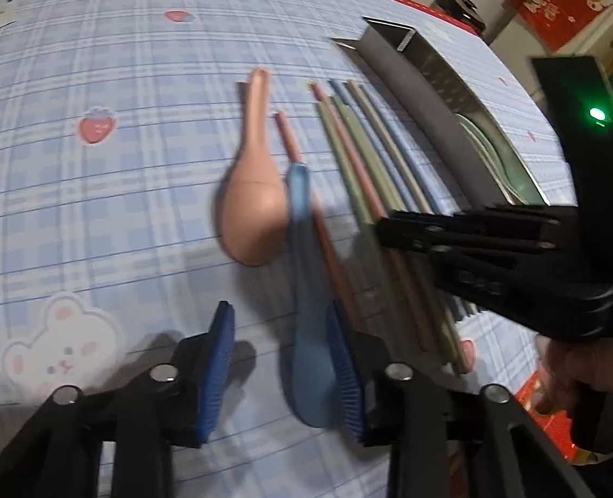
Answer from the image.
camera to the blue spoon seen at [308, 315] distance pls
Use centimeters. Leave out the unit.
=> 16.5
Which sits further from the lens, the spot at [473, 23] or the spot at [515, 207]?
=> spot at [473, 23]
Tell me which of the pink spoon seen at [251, 203] and the spot at [457, 199] sits nearer to the lens.
=> pink spoon seen at [251, 203]
